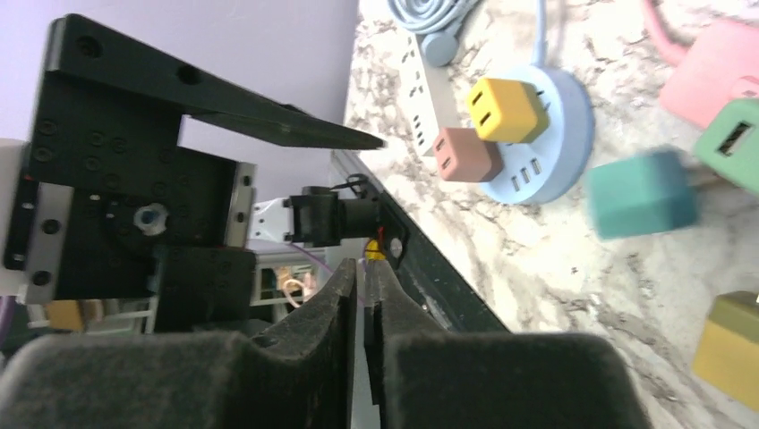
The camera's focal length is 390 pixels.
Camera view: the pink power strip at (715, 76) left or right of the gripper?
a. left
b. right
b
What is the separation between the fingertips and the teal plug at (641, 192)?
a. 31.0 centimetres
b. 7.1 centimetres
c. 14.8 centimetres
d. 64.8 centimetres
c
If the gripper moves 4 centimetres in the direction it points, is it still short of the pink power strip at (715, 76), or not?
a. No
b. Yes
b
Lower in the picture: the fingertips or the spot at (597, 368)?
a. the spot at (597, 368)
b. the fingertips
a
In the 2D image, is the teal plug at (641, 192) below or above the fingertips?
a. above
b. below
a
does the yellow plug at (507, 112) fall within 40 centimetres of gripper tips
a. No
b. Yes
b
